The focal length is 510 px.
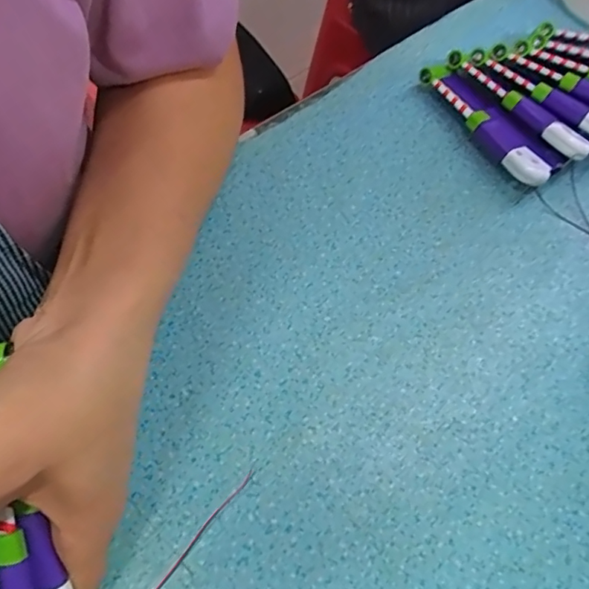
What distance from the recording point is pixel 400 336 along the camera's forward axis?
0.296 meters

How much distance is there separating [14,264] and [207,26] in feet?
0.485

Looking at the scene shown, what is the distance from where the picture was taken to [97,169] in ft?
0.799

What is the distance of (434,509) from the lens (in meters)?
0.253

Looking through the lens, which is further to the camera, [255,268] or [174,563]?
[255,268]

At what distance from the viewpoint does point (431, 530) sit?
248mm

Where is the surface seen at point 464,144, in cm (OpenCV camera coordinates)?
(12.2, -10.7, 36.6)

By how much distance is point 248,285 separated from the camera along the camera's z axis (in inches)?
12.01

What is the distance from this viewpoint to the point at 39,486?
18.0 cm

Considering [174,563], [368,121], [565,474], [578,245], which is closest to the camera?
[174,563]

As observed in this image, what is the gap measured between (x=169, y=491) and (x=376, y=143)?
264mm

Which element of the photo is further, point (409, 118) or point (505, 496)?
point (409, 118)

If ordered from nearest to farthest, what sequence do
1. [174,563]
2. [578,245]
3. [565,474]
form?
[174,563], [565,474], [578,245]

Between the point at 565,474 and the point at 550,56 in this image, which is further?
the point at 550,56

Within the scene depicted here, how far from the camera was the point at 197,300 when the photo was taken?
0.298 metres

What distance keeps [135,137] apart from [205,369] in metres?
0.124

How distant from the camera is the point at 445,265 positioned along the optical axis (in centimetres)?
32.0

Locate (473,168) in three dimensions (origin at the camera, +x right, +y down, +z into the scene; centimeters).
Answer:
(12.5, -8.8, 35.8)

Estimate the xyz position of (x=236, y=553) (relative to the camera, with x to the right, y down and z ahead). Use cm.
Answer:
(-2.7, 12.1, 23.8)

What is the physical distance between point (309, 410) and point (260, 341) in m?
0.047

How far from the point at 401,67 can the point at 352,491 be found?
0.312 metres

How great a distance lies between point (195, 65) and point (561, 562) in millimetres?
307

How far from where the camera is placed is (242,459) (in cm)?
25.8
